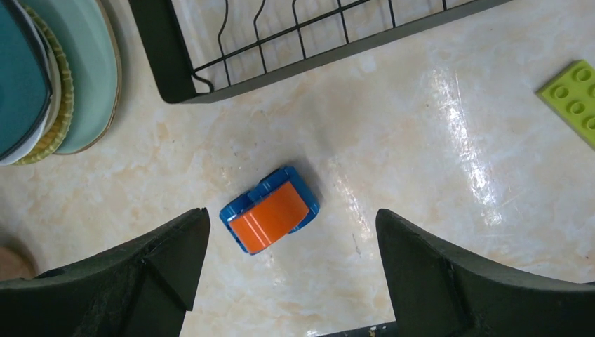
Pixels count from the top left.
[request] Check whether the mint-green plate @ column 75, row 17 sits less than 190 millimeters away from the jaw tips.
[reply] No.
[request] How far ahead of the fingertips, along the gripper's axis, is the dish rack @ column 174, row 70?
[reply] 143 millimeters.
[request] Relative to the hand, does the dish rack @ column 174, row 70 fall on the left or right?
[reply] That's left.
